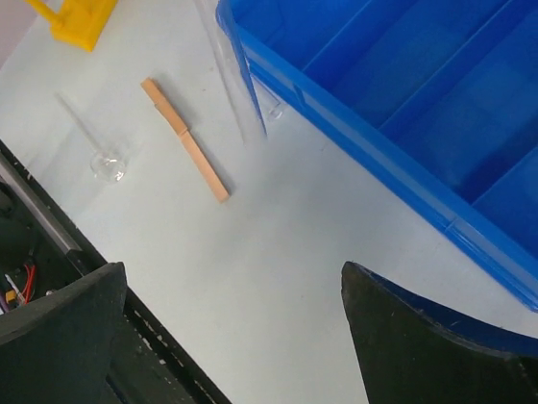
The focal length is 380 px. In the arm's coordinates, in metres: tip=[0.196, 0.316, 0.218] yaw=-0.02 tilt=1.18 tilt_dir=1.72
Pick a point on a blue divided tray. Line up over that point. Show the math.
Blue divided tray: at (434, 131)
Where the gripper would land: (320, 302)
Offset right in the image ≈ 0.107 m
Offset up in the image ≈ 0.138 m
Image right, in the arm's axes = (cos(yaw), sin(yaw)) = (cos(-0.02), sin(-0.02)) = (1.000, -0.020)
Image up, in the arm's axes = (-sin(yaw), cos(yaw)) = (0.020, 1.000)
Move = offset right × image right + offset up × image up = 0.107 × (1.000, -0.020) + 0.138 × (0.020, 1.000) = (0.110, 0.136) m
New position = tip + move = (0.196, 0.316) + (0.110, 0.136) = (0.306, 0.452) m
Distance to move = √(0.110² + 0.136²) = 0.175 m
Lined up before moving (within 0.02 m)? 0.175 ≥ 0.02, so no
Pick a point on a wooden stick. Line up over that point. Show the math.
Wooden stick: at (150, 88)
Where the gripper would land: (320, 302)
Offset right in the image ≈ -0.170 m
Offset up in the image ≈ 0.241 m
Image right, in the arm's axes = (cos(yaw), sin(yaw)) = (cos(-0.02), sin(-0.02)) = (1.000, -0.020)
Image up, in the arm's axes = (-sin(yaw), cos(yaw)) = (0.020, 1.000)
Move = offset right × image right + offset up × image up = -0.170 × (1.000, -0.020) + 0.241 × (0.020, 1.000) = (-0.165, 0.244) m
New position = tip + move = (0.196, 0.316) + (-0.165, 0.244) = (0.031, 0.560) m
Distance to move = √((-0.165)² + 0.244²) = 0.295 m
Lined up before moving (within 0.02 m)? 0.295 ≥ 0.02, so no
